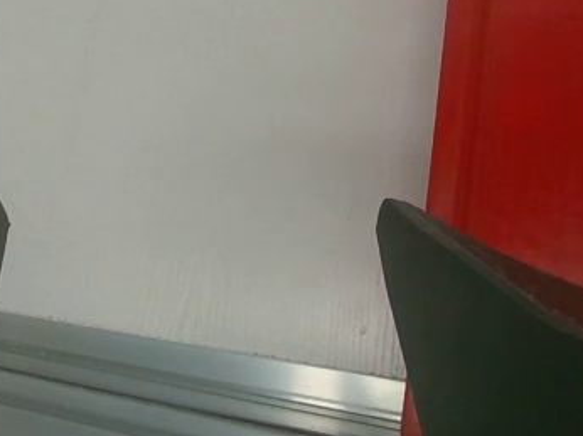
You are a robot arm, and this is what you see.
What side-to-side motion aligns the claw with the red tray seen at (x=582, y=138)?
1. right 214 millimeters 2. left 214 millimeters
1.
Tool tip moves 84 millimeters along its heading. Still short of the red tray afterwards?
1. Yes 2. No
1.
